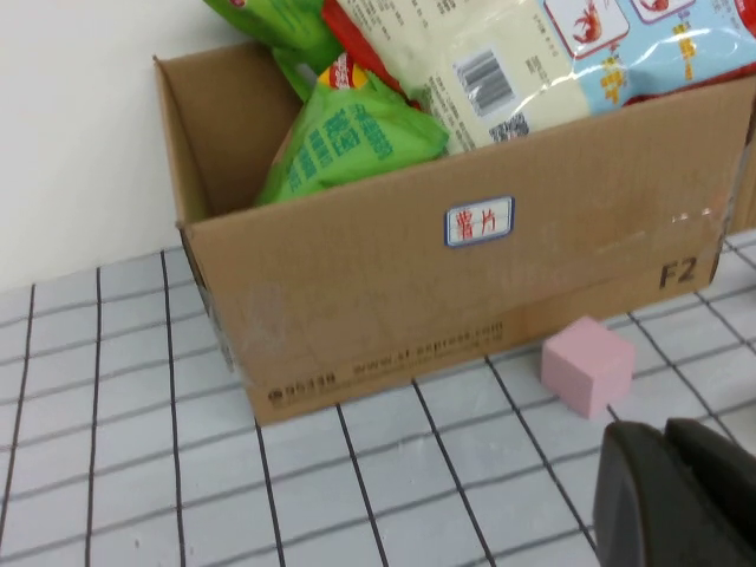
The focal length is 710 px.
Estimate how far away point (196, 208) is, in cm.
39.7
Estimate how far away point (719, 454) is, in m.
0.097
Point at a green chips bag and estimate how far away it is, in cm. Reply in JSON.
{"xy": [356, 130], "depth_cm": 36.0}
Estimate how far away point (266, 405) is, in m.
0.406
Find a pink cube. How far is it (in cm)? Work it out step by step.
Position in the image: (588, 360)
Opposite edges: (547, 340), (627, 392)
Size in the image = √((627 - 547)² + (392 - 340)²) = 95 px
True size ≈ 5.5 cm
Depth = focal length · true size / size in the image = 710 · 5.5 / 95 = 41.1 cm
